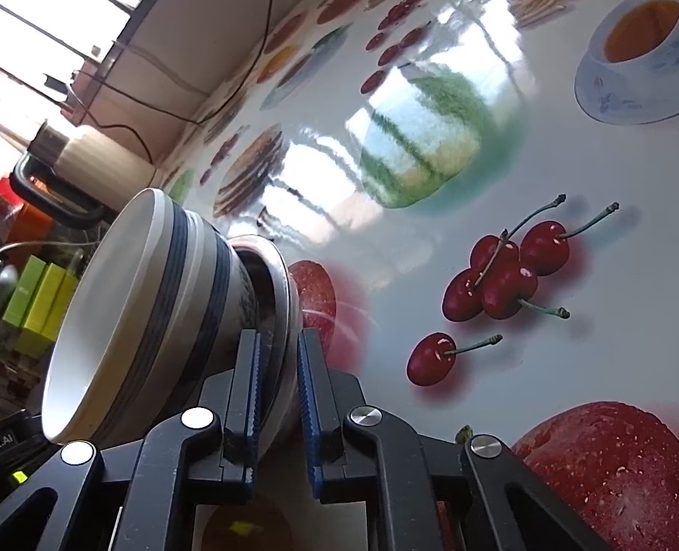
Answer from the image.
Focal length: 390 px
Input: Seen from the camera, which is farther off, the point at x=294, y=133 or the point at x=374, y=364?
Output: Looks like the point at x=294, y=133.
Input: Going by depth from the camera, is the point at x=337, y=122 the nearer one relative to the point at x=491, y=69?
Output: no
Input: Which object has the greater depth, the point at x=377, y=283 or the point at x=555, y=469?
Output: The point at x=377, y=283 is more distant.
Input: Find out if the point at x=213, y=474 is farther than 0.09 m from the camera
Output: no
